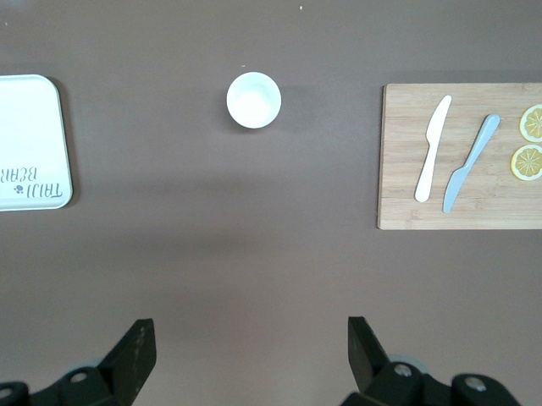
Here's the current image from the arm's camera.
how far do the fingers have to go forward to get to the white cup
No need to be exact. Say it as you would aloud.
thirty-seven centimetres

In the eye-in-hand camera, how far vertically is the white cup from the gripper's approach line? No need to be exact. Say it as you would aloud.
up: eighteen centimetres

